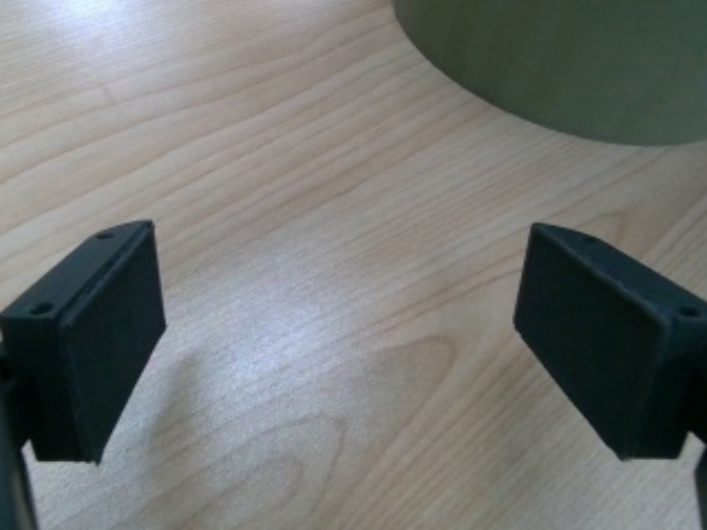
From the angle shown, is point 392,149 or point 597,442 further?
point 392,149

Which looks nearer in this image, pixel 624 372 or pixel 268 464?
pixel 624 372

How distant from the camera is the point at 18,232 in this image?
0.13m

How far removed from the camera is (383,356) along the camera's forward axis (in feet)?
0.41

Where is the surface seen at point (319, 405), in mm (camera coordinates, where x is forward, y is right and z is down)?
(117, -9, 34)

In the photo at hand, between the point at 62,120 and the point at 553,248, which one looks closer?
the point at 553,248

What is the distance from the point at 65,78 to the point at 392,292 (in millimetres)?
138

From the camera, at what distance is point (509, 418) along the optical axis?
12.2 cm

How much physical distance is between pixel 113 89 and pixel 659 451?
0.597 ft

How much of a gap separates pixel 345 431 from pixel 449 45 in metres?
0.14

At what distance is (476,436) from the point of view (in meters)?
0.12

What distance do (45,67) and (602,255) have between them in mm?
186

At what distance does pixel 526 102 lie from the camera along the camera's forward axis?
0.18 m

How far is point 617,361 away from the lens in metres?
0.08

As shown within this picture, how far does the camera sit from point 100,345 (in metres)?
0.07

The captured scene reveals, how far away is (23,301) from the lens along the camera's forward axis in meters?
0.07

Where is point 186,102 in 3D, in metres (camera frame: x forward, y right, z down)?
(0.164, -0.059, -0.057)

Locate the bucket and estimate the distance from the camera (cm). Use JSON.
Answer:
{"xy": [597, 67], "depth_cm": 15.9}
